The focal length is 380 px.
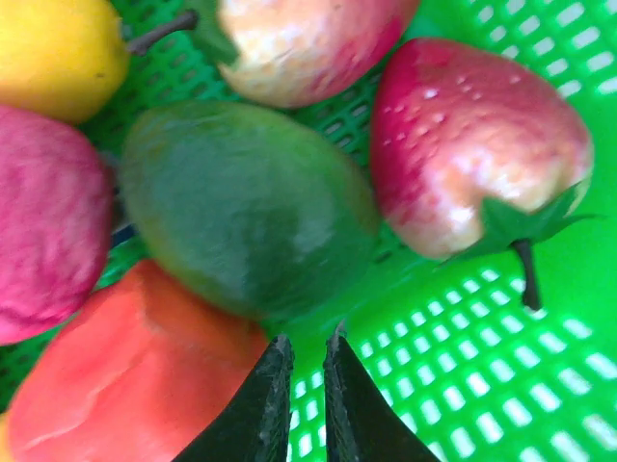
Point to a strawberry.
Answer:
(471, 154)

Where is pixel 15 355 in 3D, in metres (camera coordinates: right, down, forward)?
(-0.131, 0.058, 0.170)

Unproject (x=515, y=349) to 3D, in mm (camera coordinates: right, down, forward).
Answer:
(87, 51, 157)

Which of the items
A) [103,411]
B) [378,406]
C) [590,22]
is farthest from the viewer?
[590,22]

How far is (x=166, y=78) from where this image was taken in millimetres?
160

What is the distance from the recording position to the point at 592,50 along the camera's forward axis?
0.457 feet

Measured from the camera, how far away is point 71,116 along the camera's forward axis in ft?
0.461

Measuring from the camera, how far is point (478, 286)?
157 mm

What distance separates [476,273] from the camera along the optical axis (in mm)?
157

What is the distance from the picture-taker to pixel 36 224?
0.353 feet

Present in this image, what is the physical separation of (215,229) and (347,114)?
86mm

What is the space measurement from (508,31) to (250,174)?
0.119 m

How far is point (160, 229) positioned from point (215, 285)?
0.88 inches

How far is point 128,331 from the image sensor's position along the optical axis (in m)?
0.109

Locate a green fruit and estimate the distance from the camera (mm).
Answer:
(246, 206), 104 mm

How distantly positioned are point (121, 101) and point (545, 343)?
0.206 metres

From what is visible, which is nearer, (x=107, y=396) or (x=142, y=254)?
(x=107, y=396)

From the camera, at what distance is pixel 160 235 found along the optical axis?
10.8 cm

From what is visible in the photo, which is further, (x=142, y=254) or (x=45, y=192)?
(x=142, y=254)
